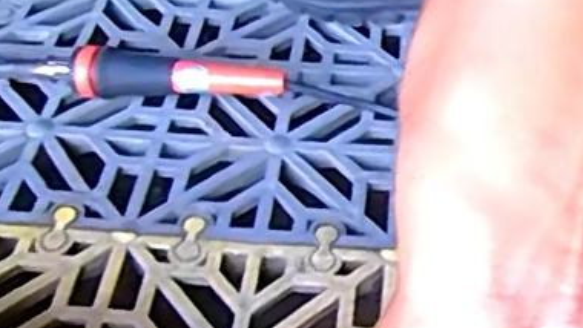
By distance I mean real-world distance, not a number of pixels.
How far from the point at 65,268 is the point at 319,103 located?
166 millimetres

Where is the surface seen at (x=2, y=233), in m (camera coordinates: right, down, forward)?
(-0.142, 0.034, 0.451)

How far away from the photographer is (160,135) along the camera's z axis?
0.496m

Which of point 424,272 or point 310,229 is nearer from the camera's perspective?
point 424,272

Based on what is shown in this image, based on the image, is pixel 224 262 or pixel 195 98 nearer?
pixel 224 262

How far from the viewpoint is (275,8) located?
57.4cm

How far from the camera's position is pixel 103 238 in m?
0.447

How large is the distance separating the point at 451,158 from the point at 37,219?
29.9cm

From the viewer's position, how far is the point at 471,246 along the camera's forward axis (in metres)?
0.200

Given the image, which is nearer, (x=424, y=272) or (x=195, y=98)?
(x=424, y=272)

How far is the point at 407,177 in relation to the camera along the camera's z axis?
21.5cm

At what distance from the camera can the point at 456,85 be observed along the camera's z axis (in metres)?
0.217

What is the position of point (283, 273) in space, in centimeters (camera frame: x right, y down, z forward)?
(-0.4, 5.2, 43.1)

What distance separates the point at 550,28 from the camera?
210mm

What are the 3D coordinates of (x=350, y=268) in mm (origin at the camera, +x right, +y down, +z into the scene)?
(29, 50, 428)

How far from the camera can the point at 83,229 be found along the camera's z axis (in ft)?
1.480

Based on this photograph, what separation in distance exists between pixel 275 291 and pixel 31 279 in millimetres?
117

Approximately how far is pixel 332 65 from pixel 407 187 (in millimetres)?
324

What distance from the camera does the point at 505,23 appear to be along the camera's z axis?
21.5cm

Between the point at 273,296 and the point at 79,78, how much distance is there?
0.584 feet

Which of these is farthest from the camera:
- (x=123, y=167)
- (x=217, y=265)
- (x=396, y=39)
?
(x=396, y=39)

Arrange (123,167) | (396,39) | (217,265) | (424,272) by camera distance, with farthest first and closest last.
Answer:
(396,39) > (123,167) > (217,265) > (424,272)

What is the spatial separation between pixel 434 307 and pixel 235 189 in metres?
0.274
